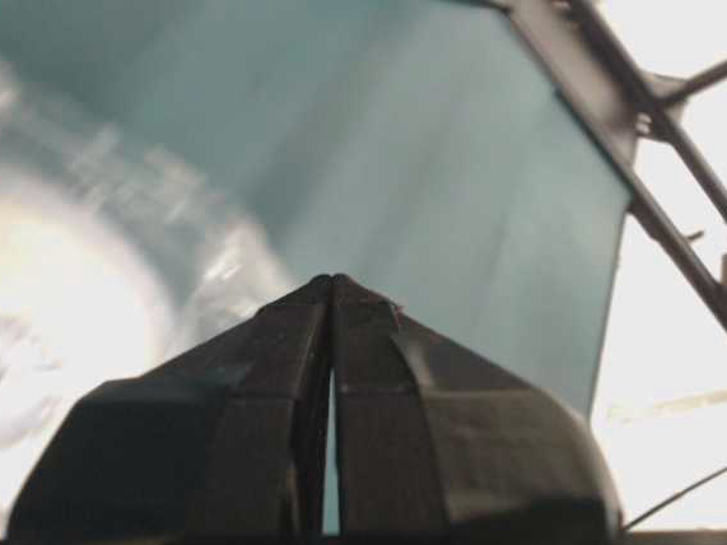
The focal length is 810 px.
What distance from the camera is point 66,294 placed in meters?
0.323

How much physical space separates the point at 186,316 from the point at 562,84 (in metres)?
0.465

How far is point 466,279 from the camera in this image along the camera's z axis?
526 millimetres

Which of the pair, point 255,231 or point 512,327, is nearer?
point 255,231

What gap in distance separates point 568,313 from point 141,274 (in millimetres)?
354

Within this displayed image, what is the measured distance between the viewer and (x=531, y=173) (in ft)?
2.052

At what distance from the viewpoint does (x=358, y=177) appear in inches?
18.83

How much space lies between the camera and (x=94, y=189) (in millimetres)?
351

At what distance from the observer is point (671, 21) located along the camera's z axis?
921 mm

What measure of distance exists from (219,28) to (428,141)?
0.167 m

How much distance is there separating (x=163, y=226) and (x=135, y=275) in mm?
30

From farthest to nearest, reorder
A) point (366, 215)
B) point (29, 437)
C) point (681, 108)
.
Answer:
point (681, 108) → point (366, 215) → point (29, 437)

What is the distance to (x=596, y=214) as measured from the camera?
0.682m

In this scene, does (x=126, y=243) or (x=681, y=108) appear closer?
(x=126, y=243)

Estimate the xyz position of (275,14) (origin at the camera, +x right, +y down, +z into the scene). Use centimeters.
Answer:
(-5.1, -15.1, 47.0)

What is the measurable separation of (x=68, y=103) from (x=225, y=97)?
9.1 cm

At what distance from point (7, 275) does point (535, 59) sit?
20.08 inches

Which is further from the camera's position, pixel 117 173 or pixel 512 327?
pixel 512 327

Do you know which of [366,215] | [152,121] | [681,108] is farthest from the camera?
[681,108]

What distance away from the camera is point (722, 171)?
887 mm

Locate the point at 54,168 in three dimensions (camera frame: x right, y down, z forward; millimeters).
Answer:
(-131, -44, 340)

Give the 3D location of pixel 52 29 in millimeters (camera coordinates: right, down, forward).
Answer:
(-140, -109, 361)

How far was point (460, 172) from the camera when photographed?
1.827 feet
